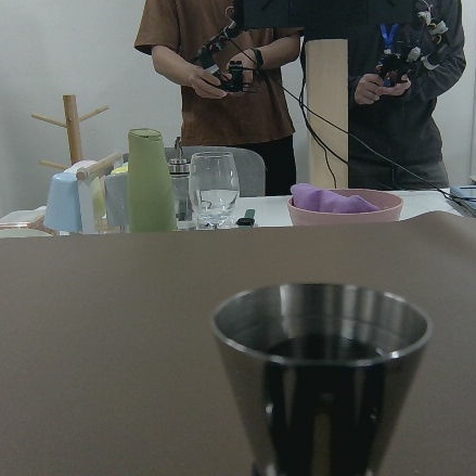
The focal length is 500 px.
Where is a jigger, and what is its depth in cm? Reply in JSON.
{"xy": [291, 367], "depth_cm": 16.5}
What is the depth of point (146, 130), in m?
0.742
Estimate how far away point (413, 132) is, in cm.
163.5
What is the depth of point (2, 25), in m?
2.341
